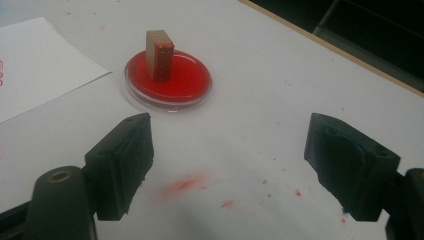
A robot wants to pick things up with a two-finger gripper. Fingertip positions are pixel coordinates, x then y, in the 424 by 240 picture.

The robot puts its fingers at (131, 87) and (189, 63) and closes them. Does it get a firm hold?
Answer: Yes

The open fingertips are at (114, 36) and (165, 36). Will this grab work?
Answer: No

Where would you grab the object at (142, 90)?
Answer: [[118, 73], [216, 69]]

